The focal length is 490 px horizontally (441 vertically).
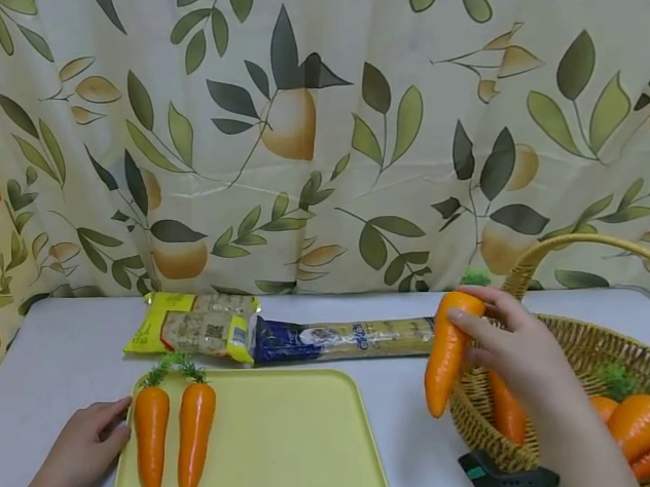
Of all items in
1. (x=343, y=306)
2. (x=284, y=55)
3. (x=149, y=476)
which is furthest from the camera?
(x=343, y=306)

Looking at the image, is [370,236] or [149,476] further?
[370,236]

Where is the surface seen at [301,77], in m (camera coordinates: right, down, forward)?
(-0.029, -0.239, 0.644)

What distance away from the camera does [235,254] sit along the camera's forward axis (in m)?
0.80

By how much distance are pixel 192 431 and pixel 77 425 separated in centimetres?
14.2

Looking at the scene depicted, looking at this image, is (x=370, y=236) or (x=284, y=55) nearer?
(x=284, y=55)

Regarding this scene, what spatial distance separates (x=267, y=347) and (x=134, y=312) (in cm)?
25.8

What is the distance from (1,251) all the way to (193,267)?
30.4cm

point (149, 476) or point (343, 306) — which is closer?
point (149, 476)

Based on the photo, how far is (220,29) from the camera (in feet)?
1.87

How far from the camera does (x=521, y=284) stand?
2.309ft

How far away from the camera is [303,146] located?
70.1 centimetres

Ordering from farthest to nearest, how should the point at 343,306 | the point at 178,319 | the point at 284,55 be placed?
the point at 343,306
the point at 178,319
the point at 284,55

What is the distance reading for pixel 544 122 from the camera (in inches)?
28.93

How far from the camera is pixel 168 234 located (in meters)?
0.76

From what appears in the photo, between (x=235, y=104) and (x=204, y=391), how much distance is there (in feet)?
1.39

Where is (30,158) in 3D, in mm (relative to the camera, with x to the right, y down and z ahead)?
(-438, -143, 660)

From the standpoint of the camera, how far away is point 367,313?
2.683 ft

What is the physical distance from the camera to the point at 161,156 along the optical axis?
2.174 ft

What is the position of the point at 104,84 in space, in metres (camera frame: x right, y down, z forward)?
(-0.302, -0.250, 0.630)

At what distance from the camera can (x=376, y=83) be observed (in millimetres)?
662

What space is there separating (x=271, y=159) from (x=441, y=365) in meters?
0.36

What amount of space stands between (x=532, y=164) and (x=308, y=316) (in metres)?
0.39
